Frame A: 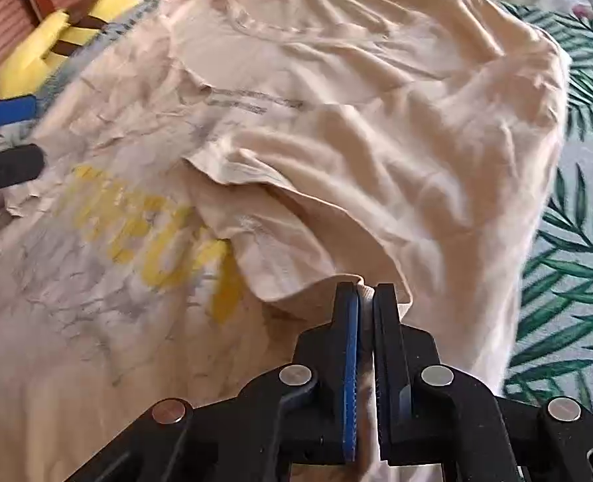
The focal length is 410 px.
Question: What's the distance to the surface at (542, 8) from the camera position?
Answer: ~71.4 centimeters

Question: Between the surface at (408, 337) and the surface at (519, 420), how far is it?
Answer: ~3.4 centimeters

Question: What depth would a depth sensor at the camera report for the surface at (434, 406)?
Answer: ~7.2 centimeters

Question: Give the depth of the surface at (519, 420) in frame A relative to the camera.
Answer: ~6.7 centimeters

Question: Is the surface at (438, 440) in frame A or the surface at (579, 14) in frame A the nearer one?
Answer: the surface at (438, 440) in frame A

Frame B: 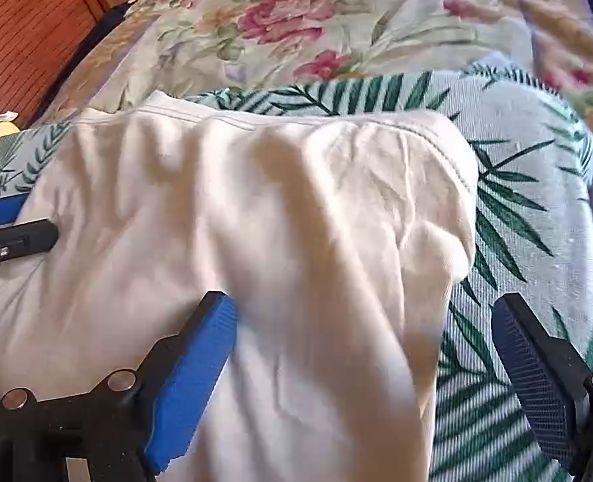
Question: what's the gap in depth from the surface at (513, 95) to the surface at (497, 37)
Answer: ~39.9 centimeters

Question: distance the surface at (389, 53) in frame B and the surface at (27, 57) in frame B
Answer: ~92.9 centimeters

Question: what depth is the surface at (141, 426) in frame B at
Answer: ~6.9 centimeters

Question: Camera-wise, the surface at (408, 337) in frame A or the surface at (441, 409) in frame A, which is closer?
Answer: the surface at (441, 409) in frame A

